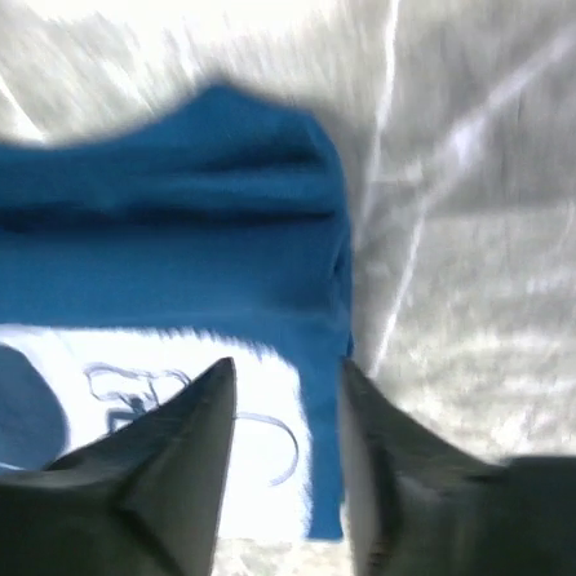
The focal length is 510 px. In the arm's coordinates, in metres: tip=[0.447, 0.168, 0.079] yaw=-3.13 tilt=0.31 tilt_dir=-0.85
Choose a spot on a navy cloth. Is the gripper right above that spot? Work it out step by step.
Navy cloth: pixel (199, 220)
Going straight down, the gripper lands at: (302, 321)
Offset right in the image: about -0.042 m
Offset up in the image: about 0.021 m
Image right, in the arm's axes = (cos(yaw), sin(yaw)) = (cos(-3.13), sin(-3.13)) = (-1.000, -0.012)
Image up, in the arm's axes = (-sin(yaw), cos(yaw)) = (0.012, -1.000)
Move = offset right * image right + offset up * image up = -0.042 * (-1.000, -0.012) + 0.021 * (0.012, -1.000) = (0.042, -0.020) m
Target = tip + move = (0.447, 0.168) + (0.042, -0.020) = (0.489, 0.148) m
Distance to move = sqrt(0.042^2 + (-0.020)^2) = 0.047 m
Lined up (within 0.02 m)? 0.047 >= 0.02, so no
